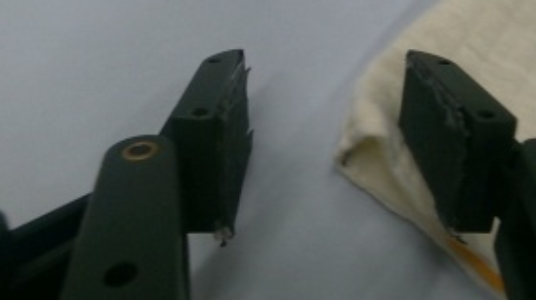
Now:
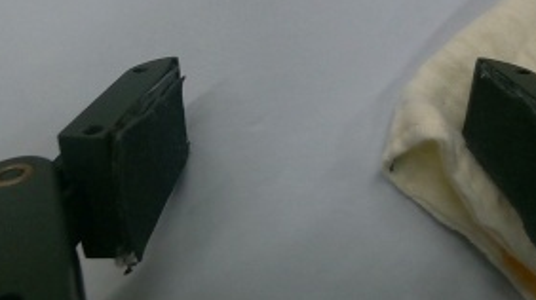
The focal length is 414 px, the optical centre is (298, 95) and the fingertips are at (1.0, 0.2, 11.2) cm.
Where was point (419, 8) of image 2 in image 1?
[379, 3]
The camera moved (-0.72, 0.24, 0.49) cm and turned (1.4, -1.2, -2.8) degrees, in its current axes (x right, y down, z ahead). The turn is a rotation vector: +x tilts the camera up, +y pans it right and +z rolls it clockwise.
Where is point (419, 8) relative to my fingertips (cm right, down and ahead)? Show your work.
Same point in image 1: (379, 3)
Lens distortion: small
With the camera's turn undone = (379, 3) rotated by (-1.4, 1.2, 2.8) degrees = (392, 17)
Shift in x = 392 - 419 = -27 px
Pixels from centre = 392 - 298 = 94 px
Depth = (focal length × move right - pixels from centre × move ahead) / shift = (414 × (-0.72) - 94 × 0.49) / (-27) = (-298.08 - 46.06) / (-27) = -344.14 / (-27) = 12.7 cm
Right of the camera = (x - centre x) × depth / focal length = (419 - 298) × 12.7 / 414 = 3.7 cm
Down from the camera = (y - centre y) × depth / focal length = (8 - 95) × 12.7 / 414 = -2.7 cm
From the fingertips = (right, down, depth) - fingertips = (3.7, -2.7, 12.7) - (1.0, 0.2, 11.2) = (2.7, -2.9, 1.5) cm
If I closed now, would that point be between the fingertips? no
